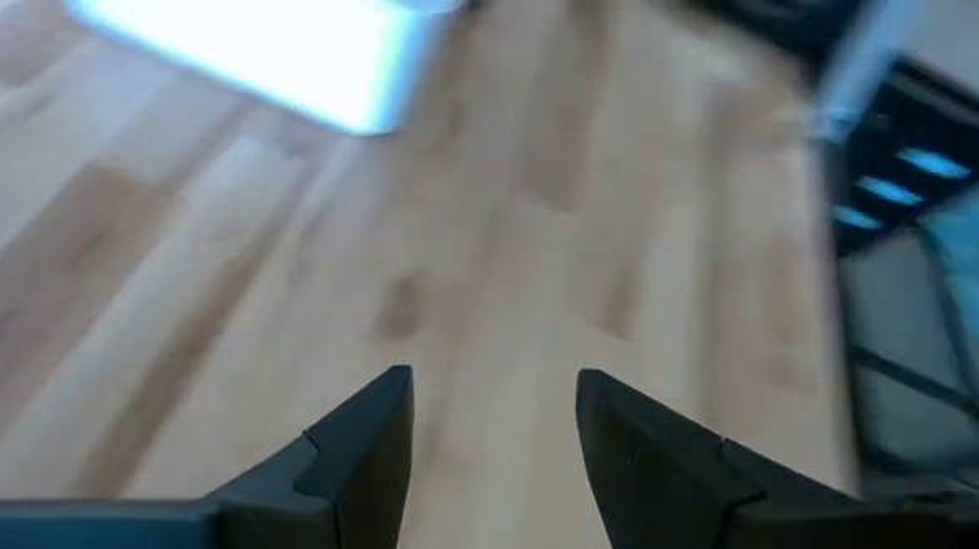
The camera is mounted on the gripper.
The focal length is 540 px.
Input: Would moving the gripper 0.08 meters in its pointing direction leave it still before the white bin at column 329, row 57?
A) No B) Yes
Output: B
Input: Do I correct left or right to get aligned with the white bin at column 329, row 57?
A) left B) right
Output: A
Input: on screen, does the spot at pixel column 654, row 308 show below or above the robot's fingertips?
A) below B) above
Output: B
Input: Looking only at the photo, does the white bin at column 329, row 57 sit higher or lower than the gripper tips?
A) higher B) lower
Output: A
